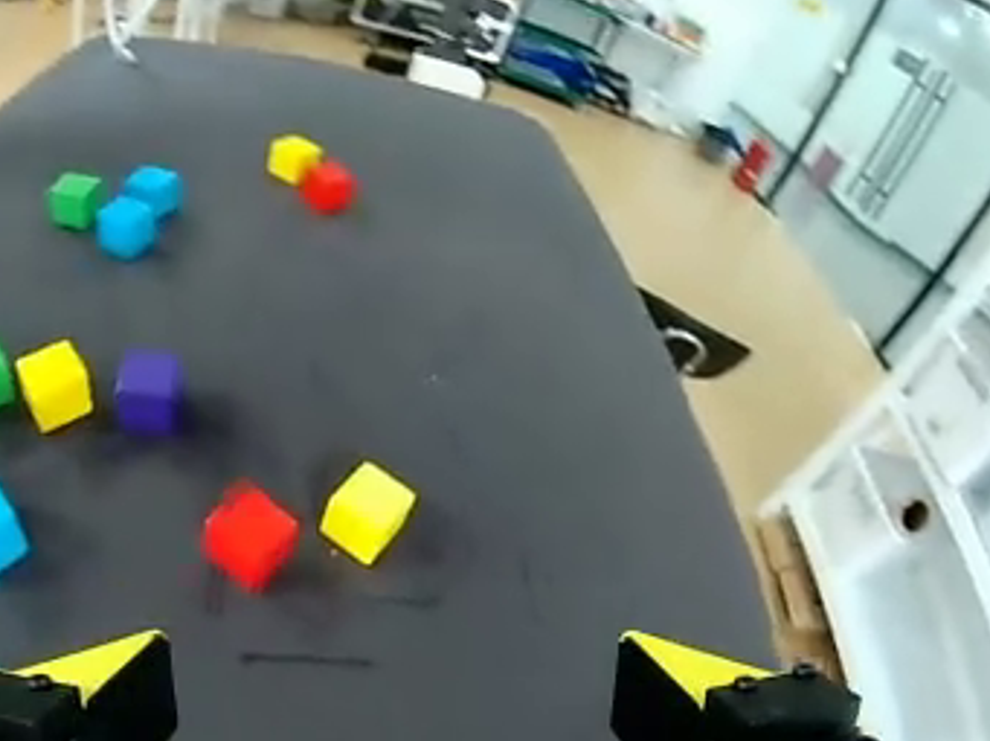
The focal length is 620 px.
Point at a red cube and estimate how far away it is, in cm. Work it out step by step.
Position in the image: (254, 536)
Opposite edges: (216, 512), (283, 562)
Size in the image = sqrt((283 - 216)^2 + (562 - 512)^2) = 84 px
True size: about 3.6 cm
Depth = focal length * true size / size in the image = 620 * 3.6 / 84 = 26.6 cm
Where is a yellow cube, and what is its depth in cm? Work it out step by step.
Position in the image: (370, 507)
Opposite edges: (342, 546), (391, 478)
Size in the image = sqrt((391 - 342)^2 + (546 - 478)^2) = 84 px
True size: about 4.0 cm
Depth = focal length * true size / size in the image = 620 * 4.0 / 84 = 29.5 cm
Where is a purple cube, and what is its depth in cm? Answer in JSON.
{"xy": [149, 387], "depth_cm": 28.2}
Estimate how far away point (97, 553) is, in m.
0.251
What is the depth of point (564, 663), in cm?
28.6
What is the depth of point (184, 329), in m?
0.355
